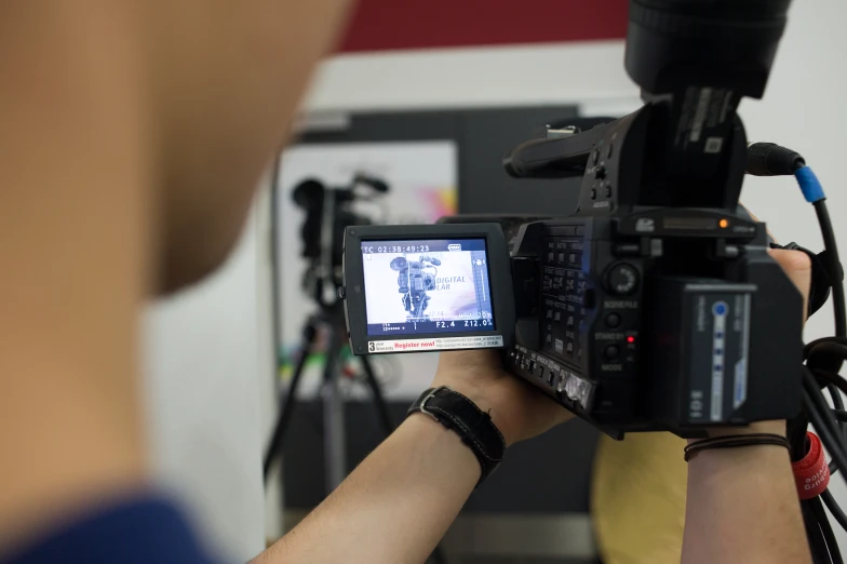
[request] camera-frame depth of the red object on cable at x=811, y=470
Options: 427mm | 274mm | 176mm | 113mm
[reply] 427mm
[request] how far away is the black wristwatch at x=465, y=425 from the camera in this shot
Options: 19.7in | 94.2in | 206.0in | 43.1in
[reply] 19.7in
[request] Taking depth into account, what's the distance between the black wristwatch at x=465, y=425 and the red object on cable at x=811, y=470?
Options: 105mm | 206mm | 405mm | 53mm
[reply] 206mm
